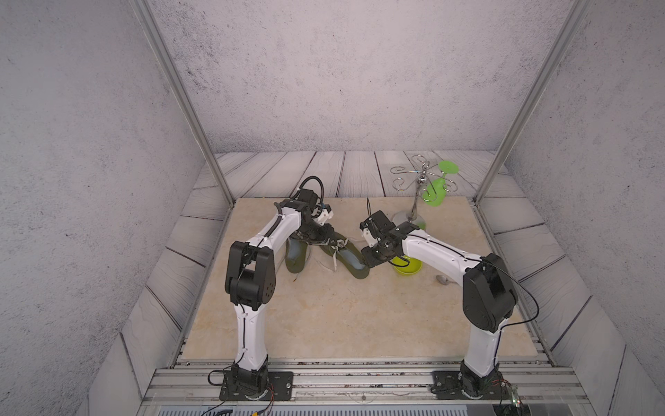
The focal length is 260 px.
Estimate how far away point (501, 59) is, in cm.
82.5
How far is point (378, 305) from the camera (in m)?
0.91
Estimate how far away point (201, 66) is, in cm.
83.7
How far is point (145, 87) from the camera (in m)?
0.74
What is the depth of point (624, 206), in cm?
62.5
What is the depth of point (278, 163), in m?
1.12
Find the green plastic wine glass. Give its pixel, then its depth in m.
(437, 196), 1.020 m
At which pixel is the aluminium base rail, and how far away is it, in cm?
(344, 382), 75.9 cm
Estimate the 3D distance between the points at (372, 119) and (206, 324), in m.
0.92
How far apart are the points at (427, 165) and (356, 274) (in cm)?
46.1
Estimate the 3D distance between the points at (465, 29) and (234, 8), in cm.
66.4
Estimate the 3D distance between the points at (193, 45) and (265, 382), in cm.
98.6
